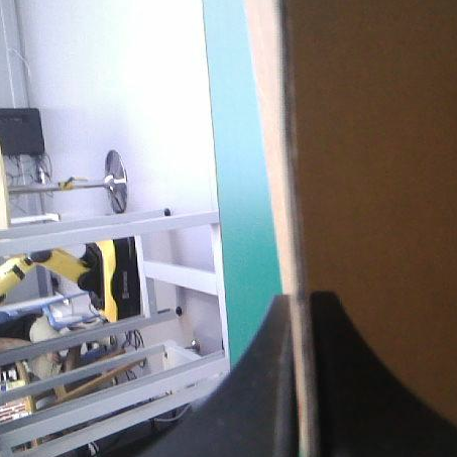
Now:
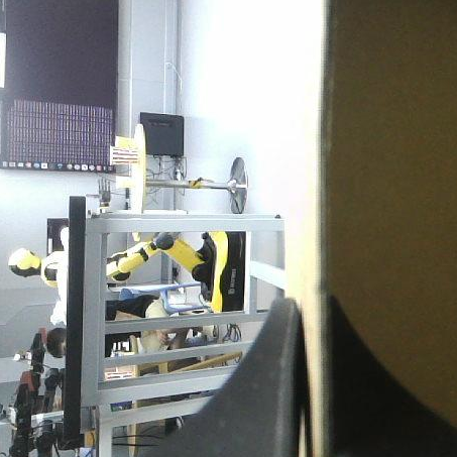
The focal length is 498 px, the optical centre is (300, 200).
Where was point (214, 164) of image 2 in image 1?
[83, 159]
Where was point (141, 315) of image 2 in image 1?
[25, 337]
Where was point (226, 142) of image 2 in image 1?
[95, 134]
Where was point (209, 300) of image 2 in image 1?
[101, 308]
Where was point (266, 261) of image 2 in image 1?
[162, 260]
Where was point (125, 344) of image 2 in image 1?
[11, 373]
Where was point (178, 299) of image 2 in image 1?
[63, 311]
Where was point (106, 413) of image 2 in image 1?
out of view
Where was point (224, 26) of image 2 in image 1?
[73, 8]
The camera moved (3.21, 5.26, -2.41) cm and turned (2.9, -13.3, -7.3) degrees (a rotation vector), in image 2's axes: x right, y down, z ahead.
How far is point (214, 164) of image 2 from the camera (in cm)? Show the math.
Same point in image 1: (83, 159)
Lens distortion: small
With the camera's turn undone = (83, 159) rotated by (-2.9, 13.3, 7.3) degrees = (215, 168)
Parallax in y = 168 - 164 = 4 px, too small to triangulate
Depth by eye: about 406.2 cm
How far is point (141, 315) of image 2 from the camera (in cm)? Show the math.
Same point in image 1: (25, 337)
Lens distortion: small
With the camera's turn undone = (25, 337) rotated by (-2.9, 13.3, 7.3) degrees = (143, 324)
Parallax in y = 324 - 315 = 9 px, too small to triangulate
Depth by eye: about 367.9 cm
